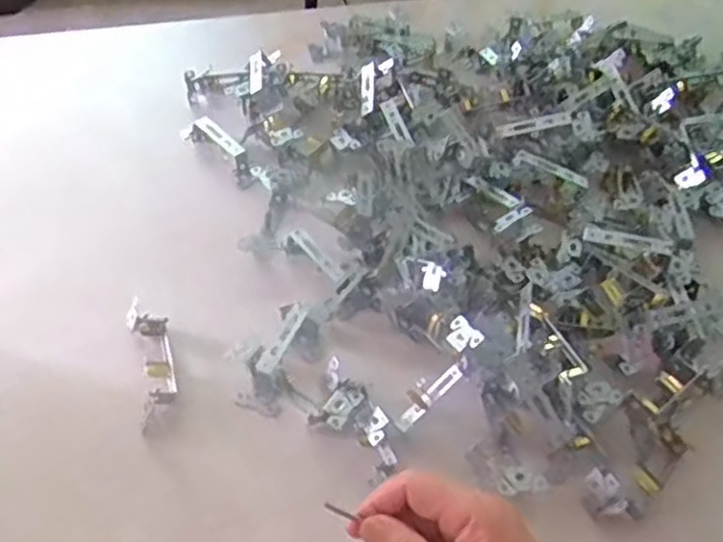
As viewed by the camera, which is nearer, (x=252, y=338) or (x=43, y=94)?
(x=252, y=338)

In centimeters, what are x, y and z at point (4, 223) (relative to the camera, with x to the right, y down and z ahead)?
(-32.6, -4.3, 66.8)

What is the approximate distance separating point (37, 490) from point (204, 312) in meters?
0.178

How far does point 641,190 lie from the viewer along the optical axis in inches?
26.86

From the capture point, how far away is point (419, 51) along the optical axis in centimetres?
84.0

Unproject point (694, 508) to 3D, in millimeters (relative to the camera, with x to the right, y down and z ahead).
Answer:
(230, 164, 505)

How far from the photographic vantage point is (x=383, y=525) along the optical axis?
0.425m

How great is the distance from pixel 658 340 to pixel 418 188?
0.236 metres

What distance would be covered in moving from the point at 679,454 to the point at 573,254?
18.2 centimetres

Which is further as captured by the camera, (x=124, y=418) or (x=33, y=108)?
(x=33, y=108)

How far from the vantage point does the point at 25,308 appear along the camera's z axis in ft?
1.948

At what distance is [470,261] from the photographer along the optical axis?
615 mm

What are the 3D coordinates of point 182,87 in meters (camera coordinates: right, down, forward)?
(-0.193, -0.197, 0.789)

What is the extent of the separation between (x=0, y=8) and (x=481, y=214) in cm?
234.3

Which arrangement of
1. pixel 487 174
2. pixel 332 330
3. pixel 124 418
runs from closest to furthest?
pixel 124 418 < pixel 332 330 < pixel 487 174

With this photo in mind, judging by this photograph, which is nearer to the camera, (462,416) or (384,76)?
(462,416)

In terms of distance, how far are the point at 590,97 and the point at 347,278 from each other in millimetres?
324

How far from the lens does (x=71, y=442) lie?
1.653ft

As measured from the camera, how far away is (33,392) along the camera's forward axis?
534mm

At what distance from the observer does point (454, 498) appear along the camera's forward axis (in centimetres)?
41.6

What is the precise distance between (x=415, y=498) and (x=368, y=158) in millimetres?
374

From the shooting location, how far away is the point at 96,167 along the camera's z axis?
0.732 metres

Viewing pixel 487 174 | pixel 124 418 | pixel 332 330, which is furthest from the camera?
pixel 487 174
